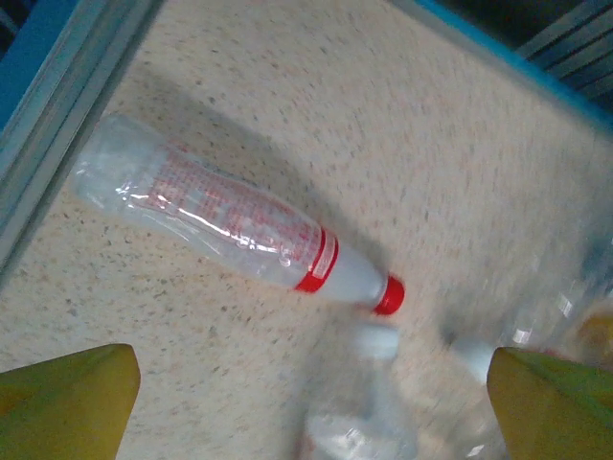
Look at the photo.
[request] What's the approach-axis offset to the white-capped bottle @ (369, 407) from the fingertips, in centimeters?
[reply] ~11.2 centimeters
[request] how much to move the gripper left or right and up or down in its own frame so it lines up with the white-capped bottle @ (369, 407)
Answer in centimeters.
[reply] right by 4.2 centimeters, down by 16.2 centimeters
